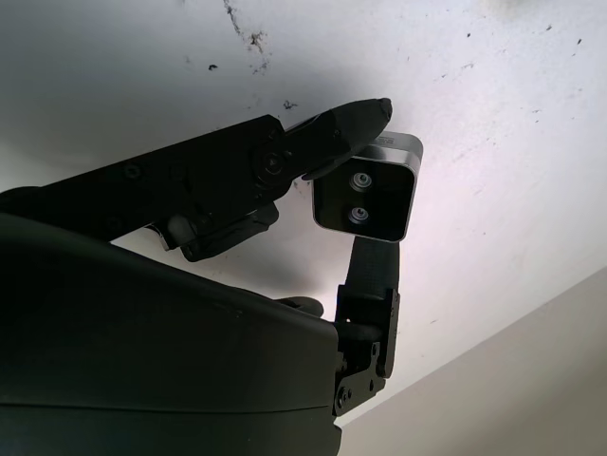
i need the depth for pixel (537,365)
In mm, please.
about 706 millimetres
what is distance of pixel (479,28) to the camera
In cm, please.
about 17.4 centimetres
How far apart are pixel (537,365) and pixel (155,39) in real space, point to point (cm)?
about 82.4 centimetres
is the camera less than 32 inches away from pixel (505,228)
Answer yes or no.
yes
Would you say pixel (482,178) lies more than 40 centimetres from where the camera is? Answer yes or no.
no
